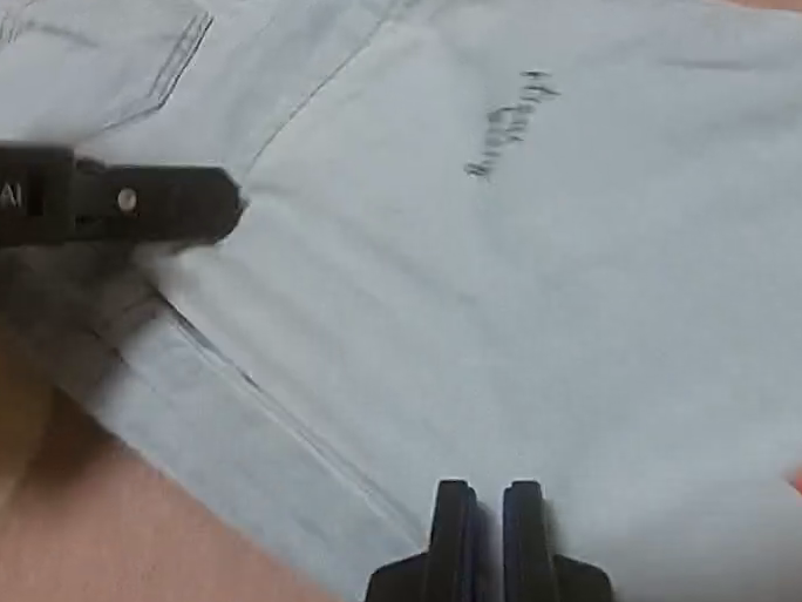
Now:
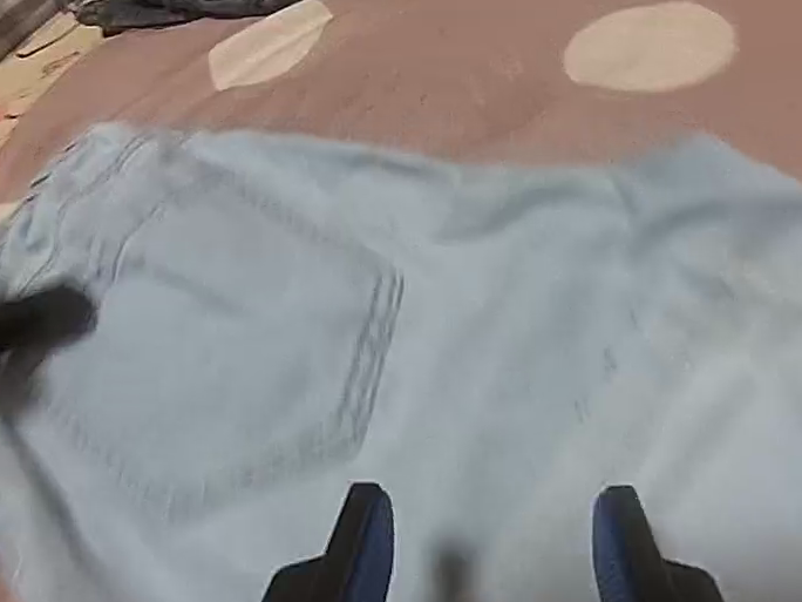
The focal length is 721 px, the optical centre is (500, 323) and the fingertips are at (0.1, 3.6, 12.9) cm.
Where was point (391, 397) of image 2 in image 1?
[186, 77]
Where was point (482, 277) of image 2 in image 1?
[268, 12]
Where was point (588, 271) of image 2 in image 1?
out of view
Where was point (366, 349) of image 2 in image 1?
[177, 53]
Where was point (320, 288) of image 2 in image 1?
[153, 25]
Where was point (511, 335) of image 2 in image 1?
[273, 35]
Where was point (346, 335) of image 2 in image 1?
[164, 46]
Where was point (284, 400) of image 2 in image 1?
[114, 90]
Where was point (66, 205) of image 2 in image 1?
out of view
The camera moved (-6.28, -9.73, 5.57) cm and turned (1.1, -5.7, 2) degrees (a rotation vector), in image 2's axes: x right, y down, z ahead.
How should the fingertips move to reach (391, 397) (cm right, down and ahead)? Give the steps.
Same point in image 1: (186, 77)
Lens distortion: too large to triangulate
Depth ≈ 18.2 cm
Right of the camera = (x - centre x) * depth / focal length = (391 - 500) * 18.2 / 721 = -2.8 cm
Down from the camera = (y - centre y) * depth / focal length = (397 - 323) * 18.2 / 721 = 1.9 cm
From the fingertips = (right, down, depth) - fingertips = (-2.8, 1.9, 18.2) - (0.1, 3.6, 12.9) = (-2.9, -1.7, 5.3) cm
Is that point where the fingertips would close? no
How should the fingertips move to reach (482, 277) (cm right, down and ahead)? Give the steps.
Same point in image 1: (268, 12)
Lens distortion: too large to triangulate
Depth ≈ 19.5 cm
Right of the camera = (x - centre x) * depth / focal length = (482 - 500) * 19.5 / 721 = -0.5 cm
Down from the camera = (y - centre y) * depth / focal length = (277 - 323) * 19.5 / 721 = -1.2 cm
From the fingertips = (right, down, depth) - fingertips = (-0.5, -1.2, 19.5) - (0.1, 3.6, 12.9) = (-0.6, -4.8, 6.6) cm
Is that point where the fingertips would close? no
